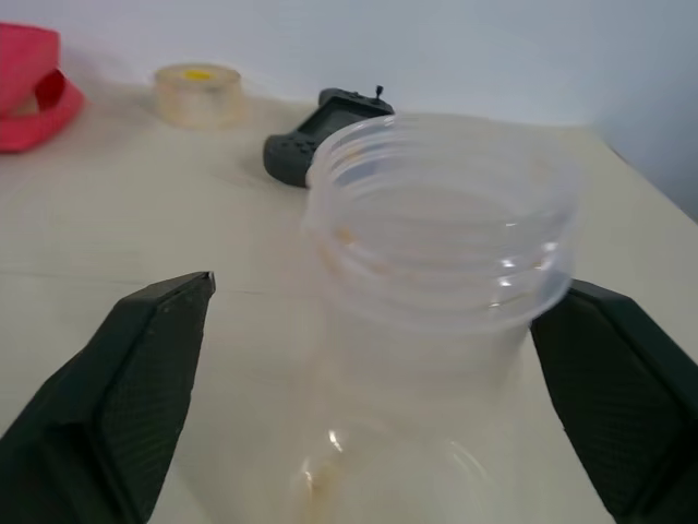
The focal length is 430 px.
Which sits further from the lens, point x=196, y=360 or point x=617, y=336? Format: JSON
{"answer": "point x=196, y=360"}
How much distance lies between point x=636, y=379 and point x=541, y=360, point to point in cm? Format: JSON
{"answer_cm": 2.6}
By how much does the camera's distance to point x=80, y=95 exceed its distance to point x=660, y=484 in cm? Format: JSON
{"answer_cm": 43.6}
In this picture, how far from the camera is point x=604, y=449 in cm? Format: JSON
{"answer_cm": 7.1}
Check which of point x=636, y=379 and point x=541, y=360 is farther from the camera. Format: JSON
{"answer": "point x=541, y=360"}
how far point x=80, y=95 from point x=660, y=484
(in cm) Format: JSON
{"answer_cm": 60.1}
